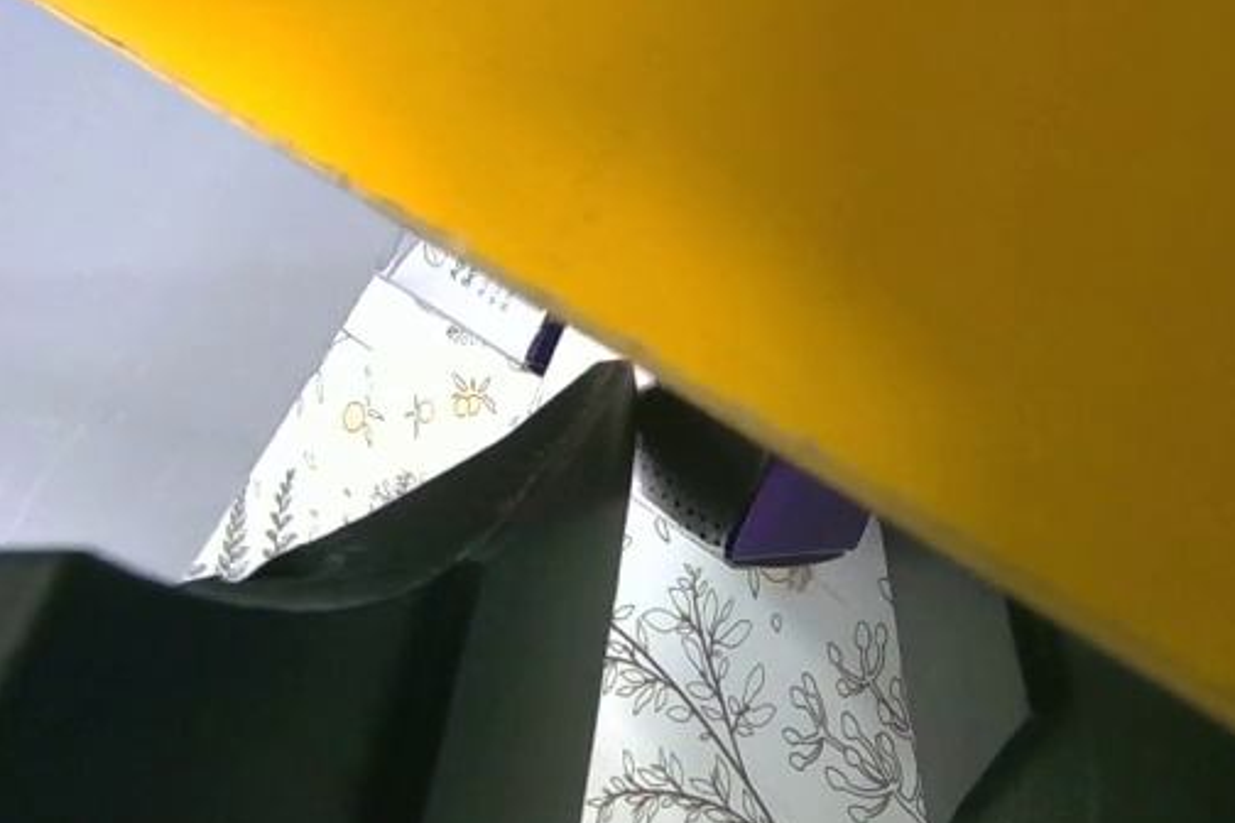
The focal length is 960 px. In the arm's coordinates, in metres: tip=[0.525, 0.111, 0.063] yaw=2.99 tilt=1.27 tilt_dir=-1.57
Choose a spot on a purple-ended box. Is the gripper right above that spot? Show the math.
Purple-ended box: pixel (785, 508)
Where the gripper would land: (751, 392)
Gap right in the picture ≈ 0.009 m
Gap up in the picture ≈ -0.019 m
Picture right, in the arm's axes = (cos(yaw), sin(yaw)) = (cos(2.99), sin(2.99)) = (-0.989, 0.151)
Picture up, in the arm's axes = (-sin(yaw), cos(yaw)) = (-0.151, -0.989)
Move = gap right × picture right + gap up × picture up = 0.009 × (-0.989, 0.151) + (-0.019) × (-0.151, -0.989) = (-0.006, 0.020) m
Target = tip + move = (0.525, 0.111) + (-0.006, 0.020) = (0.519, 0.131) m
Distance to move = √((-0.006)² + 0.020²) = 0.021 m
Lined up (within 0.02 m)? 0.021 ≥ 0.02, so no
